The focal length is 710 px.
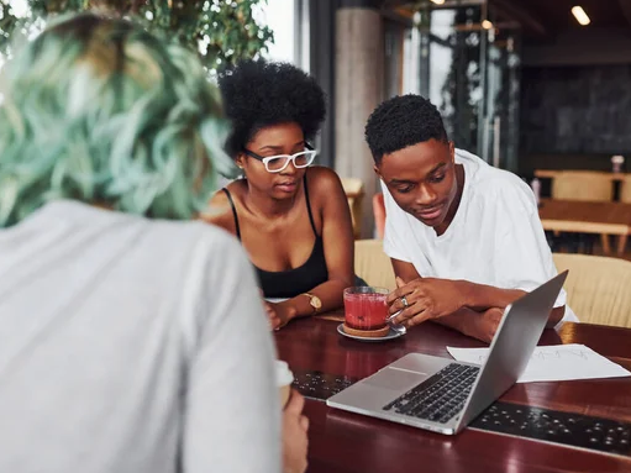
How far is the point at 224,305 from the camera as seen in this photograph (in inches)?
23.1

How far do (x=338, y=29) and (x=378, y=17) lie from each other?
1.39 ft

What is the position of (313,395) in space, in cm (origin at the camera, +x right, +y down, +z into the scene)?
(0, 28, 124)

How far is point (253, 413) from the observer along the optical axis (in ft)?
1.98

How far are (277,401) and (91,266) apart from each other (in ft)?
0.66

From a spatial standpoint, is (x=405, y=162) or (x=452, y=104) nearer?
(x=405, y=162)

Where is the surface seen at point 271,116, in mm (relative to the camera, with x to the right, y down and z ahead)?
(-131, -353, 2102)

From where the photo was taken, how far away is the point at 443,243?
192 cm

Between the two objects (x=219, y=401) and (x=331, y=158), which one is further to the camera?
(x=331, y=158)

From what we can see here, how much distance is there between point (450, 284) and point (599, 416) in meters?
0.54

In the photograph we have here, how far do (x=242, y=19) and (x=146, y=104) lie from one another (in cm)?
303

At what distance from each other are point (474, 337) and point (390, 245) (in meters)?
0.50

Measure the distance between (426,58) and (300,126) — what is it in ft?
18.9

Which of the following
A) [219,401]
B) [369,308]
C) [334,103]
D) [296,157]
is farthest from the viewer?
[334,103]

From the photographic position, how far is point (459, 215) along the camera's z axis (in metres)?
1.87

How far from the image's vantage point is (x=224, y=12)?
3.42m

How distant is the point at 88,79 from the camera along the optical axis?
59 cm

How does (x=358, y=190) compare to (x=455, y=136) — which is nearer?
(x=358, y=190)

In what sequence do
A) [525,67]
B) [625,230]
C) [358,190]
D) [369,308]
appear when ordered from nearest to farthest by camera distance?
[369,308]
[625,230]
[358,190]
[525,67]

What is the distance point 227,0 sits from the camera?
3.52m

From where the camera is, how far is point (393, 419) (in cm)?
111

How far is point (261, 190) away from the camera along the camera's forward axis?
2125mm

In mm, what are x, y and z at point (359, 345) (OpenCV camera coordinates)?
(97, 237, 1553)
